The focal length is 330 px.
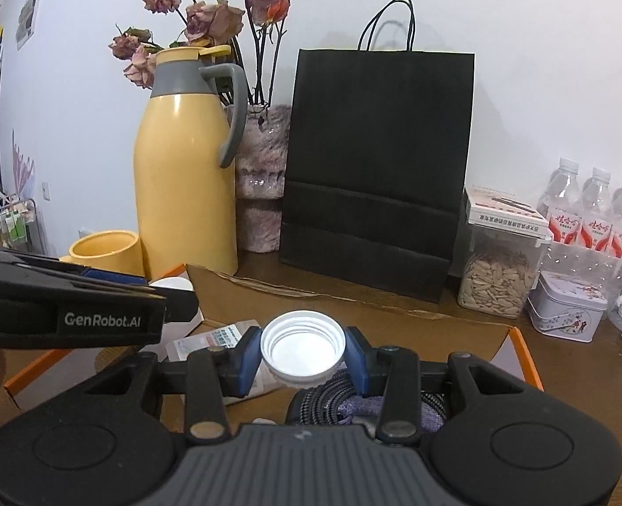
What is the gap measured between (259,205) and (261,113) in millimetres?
145

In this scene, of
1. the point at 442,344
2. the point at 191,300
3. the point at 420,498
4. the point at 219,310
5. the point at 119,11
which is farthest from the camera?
the point at 119,11

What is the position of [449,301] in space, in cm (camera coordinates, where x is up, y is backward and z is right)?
(-6.7, -42.2, 19.2)

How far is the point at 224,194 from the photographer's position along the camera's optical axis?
39.9 centimetres

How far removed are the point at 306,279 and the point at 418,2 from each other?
0.479 metres

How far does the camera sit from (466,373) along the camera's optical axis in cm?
7.7

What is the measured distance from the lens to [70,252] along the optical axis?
0.318 metres

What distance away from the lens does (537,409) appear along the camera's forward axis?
53mm

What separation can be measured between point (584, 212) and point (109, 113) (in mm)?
1138

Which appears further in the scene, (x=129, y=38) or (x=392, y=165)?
(x=129, y=38)

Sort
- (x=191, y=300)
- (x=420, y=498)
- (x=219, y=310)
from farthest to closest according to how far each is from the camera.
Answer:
(x=219, y=310) > (x=191, y=300) > (x=420, y=498)

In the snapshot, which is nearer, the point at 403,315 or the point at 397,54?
the point at 403,315

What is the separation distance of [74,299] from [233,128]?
0.995 feet

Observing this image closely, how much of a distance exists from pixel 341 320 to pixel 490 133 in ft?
1.209

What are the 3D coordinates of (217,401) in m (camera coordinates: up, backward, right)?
(-0.033, -0.065, -0.021)

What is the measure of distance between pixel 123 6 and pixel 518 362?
3.777ft

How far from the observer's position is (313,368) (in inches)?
5.28

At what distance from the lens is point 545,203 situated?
15.33 inches

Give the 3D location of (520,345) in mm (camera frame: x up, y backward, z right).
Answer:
(-73, -216, 168)

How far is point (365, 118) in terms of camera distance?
0.398 m

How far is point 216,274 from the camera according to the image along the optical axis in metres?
0.313

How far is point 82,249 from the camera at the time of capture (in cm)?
35.1

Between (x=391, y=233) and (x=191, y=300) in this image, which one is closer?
(x=191, y=300)
